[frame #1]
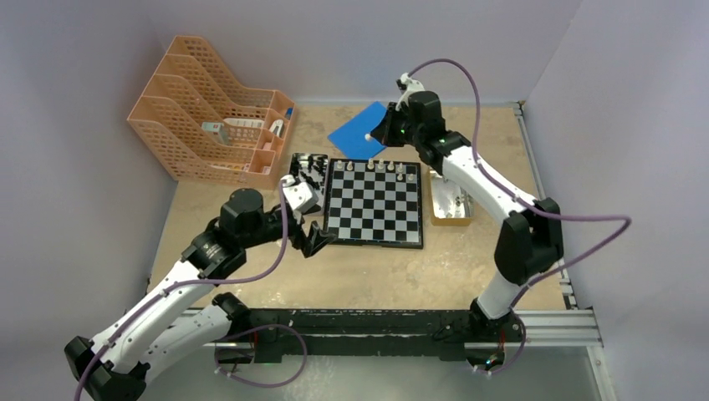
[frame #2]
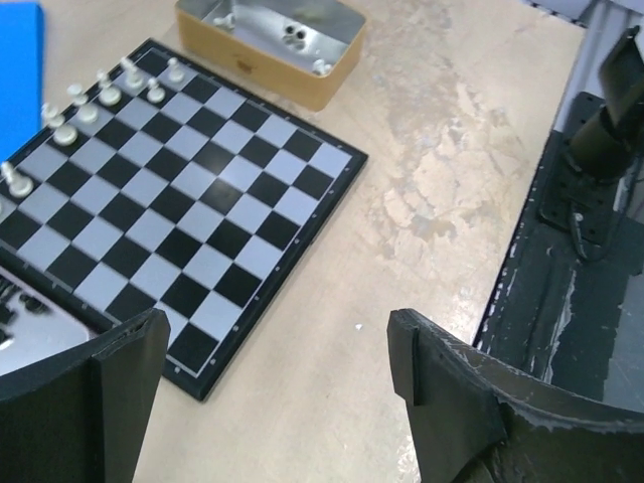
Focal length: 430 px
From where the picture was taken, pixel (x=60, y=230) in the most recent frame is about 37 centimetres away.
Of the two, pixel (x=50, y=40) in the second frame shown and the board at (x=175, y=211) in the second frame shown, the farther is pixel (x=50, y=40) in the second frame shown.
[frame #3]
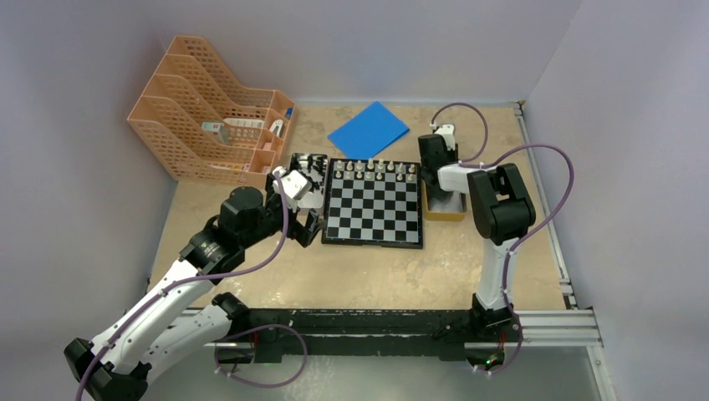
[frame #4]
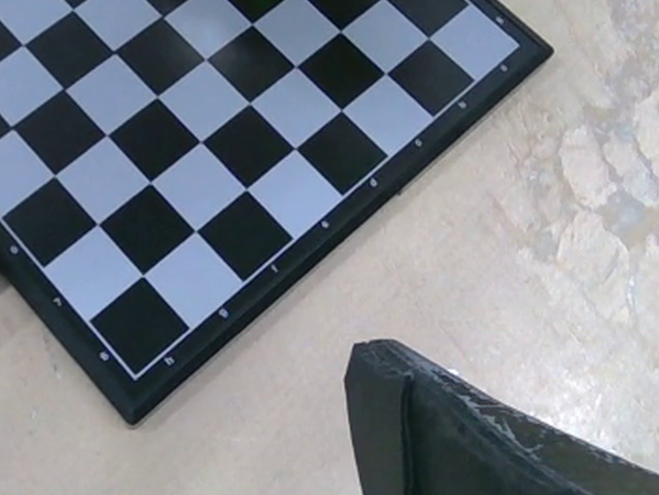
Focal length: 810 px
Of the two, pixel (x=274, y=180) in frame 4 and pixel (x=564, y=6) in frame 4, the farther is pixel (x=564, y=6) in frame 4.
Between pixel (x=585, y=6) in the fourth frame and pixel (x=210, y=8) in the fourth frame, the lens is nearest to pixel (x=210, y=8) in the fourth frame.
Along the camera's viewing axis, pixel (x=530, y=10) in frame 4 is 46 centimetres out.
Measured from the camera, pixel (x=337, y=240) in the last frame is 38 centimetres away.
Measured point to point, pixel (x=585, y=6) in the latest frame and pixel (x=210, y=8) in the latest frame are 21 centimetres apart.
